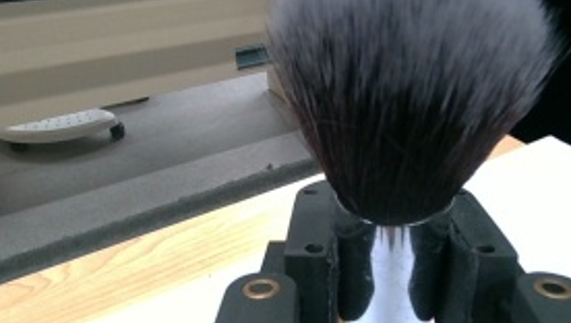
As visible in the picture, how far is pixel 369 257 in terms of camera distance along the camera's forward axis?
8.0 cm

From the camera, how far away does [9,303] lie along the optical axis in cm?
34.7

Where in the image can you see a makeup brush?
(408, 77)

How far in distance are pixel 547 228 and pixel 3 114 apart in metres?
1.277

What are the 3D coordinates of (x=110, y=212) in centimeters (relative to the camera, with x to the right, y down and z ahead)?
(-52.8, 15.8, 143.0)

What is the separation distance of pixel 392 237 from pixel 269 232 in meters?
0.317

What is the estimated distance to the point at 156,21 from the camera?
4.156 ft

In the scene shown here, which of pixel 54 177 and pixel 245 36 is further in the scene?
pixel 54 177

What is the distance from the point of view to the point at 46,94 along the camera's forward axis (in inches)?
48.77

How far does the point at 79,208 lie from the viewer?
1.460 m

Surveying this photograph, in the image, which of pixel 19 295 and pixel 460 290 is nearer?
pixel 460 290

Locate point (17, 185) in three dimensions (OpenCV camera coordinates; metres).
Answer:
(-0.878, 0.083, 1.583)

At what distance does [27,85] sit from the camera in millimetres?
1209

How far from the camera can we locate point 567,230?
13.56 inches

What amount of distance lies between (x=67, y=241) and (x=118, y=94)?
440 millimetres

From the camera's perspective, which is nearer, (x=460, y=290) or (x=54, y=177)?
(x=460, y=290)

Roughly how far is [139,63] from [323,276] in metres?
1.321

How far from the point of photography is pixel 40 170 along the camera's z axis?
1.650m
